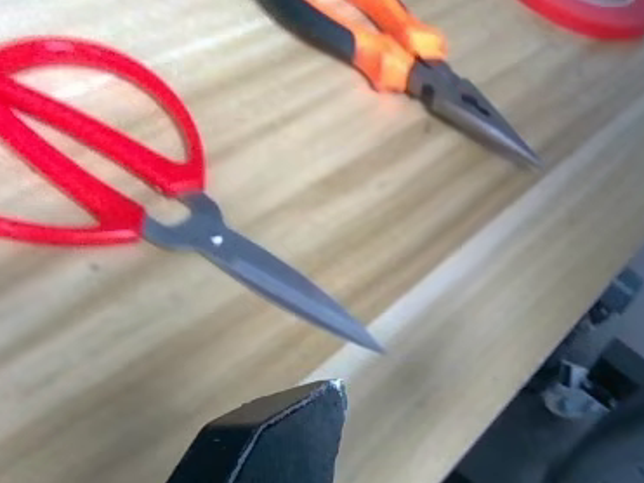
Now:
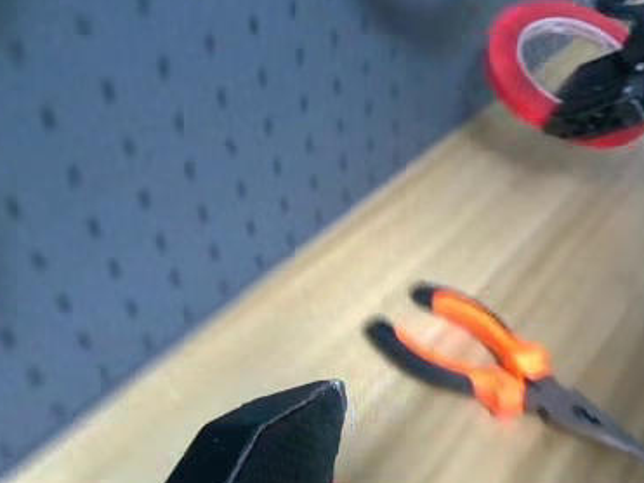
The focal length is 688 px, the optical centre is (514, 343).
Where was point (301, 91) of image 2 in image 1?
out of view
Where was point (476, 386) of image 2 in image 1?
[359, 45]
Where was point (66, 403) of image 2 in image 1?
out of view
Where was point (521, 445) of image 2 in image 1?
[397, 122]
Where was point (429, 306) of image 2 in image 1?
out of view
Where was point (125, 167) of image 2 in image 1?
out of view
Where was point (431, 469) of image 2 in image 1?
[289, 113]
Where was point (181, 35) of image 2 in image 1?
out of view
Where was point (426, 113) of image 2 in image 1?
out of view
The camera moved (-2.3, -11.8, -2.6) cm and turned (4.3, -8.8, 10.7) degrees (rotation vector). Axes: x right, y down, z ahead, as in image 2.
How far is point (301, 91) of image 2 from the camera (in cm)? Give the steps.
In image 1: out of view, so can't triangulate
Estimated depth ≈ 33.3 cm
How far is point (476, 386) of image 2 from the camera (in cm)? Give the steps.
In image 1: (359, 45)
Lens distortion: small
Without the rotation = (359, 45) rotated by (-4.3, 8.8, -10.7) degrees = (425, 134)
Shift in y = 134 − 386 = -252 px
Pixels from centre = 134 − 343 = -209 px
Depth = (focal length × move down − pixels from centre × move ahead) / shift = (688 × (-11.8) − (-209) × (-2.6)) / (-252) = (-8118.4 − 543.4) / (-252) = -8661.8 / (-252) = 34.4 cm
